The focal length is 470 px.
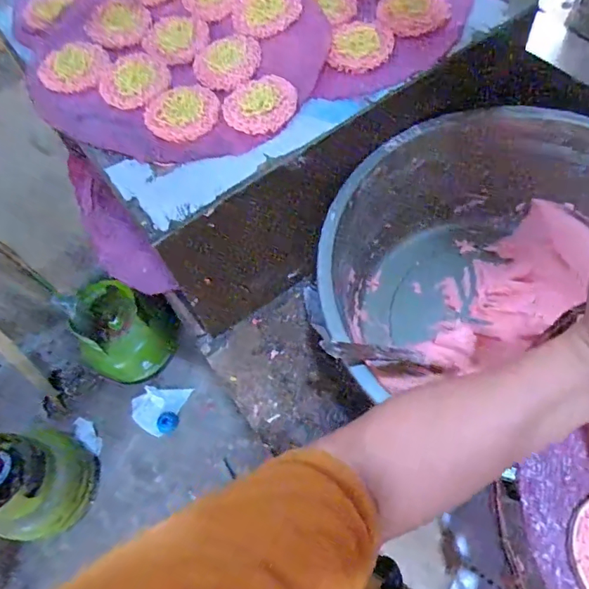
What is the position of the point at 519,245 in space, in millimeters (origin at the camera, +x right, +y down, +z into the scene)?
(311, -67, 653)

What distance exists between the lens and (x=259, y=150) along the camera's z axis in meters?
0.475

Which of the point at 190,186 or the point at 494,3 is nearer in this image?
the point at 190,186

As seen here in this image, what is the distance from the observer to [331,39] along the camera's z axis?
52.7cm

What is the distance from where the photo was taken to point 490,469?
31.2 centimetres

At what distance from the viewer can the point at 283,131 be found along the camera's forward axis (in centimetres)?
48.6

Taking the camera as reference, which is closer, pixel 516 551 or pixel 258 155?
pixel 516 551

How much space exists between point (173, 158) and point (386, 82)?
9.52 inches

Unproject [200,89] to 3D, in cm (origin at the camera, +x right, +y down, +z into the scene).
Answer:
(-10.2, -22.3, 51.4)

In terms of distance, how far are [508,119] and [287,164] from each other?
302 millimetres

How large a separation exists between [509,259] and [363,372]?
0.332 m

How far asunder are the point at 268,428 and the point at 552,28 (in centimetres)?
72.8

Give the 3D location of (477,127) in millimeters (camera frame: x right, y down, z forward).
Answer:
(225, -205, 582)

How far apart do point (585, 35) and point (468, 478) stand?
0.726 m

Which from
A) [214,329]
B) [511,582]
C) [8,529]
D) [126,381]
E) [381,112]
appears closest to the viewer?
[511,582]

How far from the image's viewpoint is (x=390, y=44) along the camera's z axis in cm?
52.3

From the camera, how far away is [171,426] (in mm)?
1360

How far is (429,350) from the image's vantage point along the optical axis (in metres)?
0.535

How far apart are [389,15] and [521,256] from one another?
350 mm

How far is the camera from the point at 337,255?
0.533 m

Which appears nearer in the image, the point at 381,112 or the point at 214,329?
the point at 381,112

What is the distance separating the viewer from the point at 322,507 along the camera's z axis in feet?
0.833

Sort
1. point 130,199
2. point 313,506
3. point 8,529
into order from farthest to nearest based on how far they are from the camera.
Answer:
1. point 8,529
2. point 130,199
3. point 313,506
